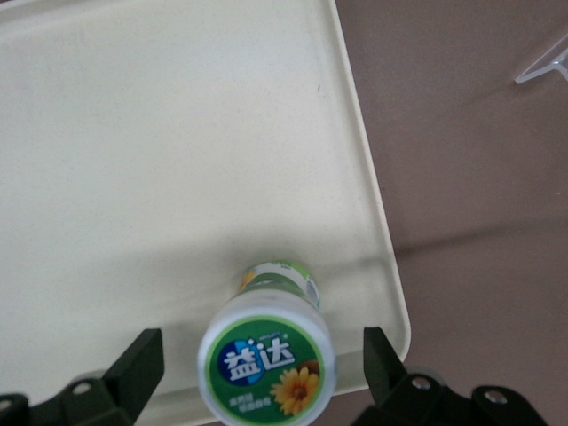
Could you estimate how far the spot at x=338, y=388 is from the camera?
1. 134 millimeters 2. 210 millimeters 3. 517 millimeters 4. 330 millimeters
2
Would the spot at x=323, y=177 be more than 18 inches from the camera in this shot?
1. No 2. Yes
1
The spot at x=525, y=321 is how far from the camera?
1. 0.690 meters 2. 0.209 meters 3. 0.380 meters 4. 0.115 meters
2
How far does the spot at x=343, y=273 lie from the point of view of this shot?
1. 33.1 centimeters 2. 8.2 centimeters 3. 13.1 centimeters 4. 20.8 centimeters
4
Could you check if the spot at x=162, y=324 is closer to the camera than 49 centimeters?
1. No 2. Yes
2
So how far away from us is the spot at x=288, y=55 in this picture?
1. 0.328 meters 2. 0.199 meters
2
